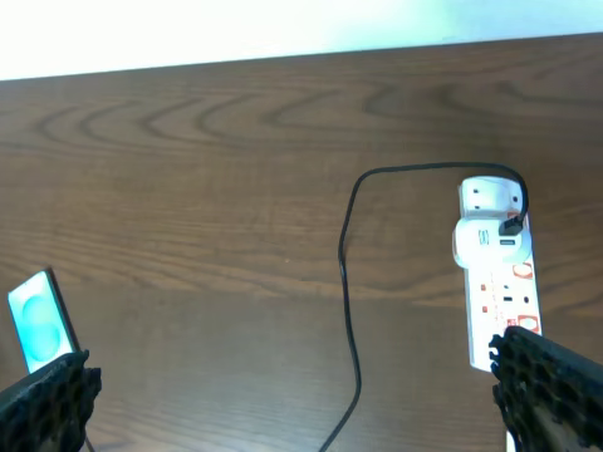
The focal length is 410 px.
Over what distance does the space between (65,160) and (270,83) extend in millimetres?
339

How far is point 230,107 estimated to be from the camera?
58.8 cm

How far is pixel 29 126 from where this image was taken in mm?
649

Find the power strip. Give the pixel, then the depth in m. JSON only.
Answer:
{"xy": [495, 269], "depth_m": 0.432}

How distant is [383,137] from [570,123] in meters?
0.215

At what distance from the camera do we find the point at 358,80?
56.5 centimetres

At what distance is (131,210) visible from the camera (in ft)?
1.845

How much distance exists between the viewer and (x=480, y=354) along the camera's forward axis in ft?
1.352

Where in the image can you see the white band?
(258, 32)

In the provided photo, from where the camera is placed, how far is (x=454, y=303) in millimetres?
453

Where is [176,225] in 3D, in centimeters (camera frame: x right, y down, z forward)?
(-16.9, -0.1, 54.2)

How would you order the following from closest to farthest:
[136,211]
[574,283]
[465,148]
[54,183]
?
[574,283] < [465,148] < [136,211] < [54,183]

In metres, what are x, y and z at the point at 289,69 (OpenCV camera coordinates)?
(-0.018, -0.227, 0.590)

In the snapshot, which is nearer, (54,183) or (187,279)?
(187,279)

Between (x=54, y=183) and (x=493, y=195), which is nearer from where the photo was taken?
(x=493, y=195)

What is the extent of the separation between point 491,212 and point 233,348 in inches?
12.87

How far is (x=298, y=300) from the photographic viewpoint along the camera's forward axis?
0.482 metres

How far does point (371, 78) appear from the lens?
1.843 feet

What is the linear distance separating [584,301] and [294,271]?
0.306 meters
